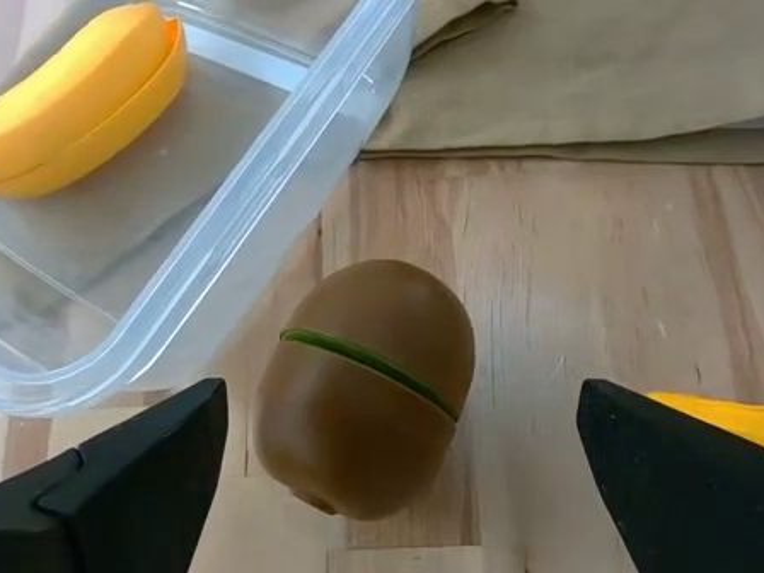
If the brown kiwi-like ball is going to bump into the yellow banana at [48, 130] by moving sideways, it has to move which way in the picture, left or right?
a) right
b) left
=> b)
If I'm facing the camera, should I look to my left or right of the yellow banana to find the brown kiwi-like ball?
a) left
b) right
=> a)
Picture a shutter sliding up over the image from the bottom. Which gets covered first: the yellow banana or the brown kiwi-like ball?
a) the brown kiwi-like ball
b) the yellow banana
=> a)
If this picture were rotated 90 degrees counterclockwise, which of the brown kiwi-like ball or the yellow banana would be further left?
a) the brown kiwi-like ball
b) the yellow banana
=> b)
